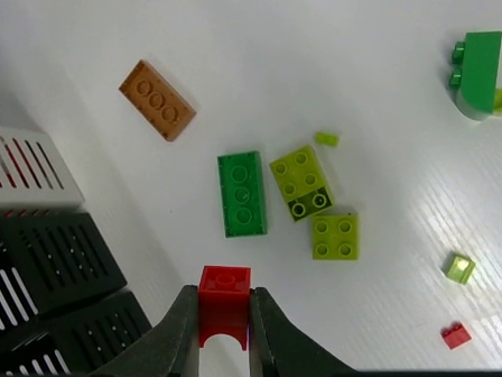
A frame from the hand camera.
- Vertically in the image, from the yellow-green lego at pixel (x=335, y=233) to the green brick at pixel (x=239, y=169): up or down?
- up
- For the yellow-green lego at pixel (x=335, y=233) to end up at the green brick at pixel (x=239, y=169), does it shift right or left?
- left
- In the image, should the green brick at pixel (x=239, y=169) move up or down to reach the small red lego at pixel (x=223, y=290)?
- down
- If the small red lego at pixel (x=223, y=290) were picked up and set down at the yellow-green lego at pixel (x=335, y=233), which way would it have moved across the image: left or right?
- right
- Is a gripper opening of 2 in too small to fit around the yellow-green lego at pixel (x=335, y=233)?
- no
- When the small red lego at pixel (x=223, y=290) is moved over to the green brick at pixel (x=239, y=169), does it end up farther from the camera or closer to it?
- farther
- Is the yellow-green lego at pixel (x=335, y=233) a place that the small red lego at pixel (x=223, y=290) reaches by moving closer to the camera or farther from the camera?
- farther
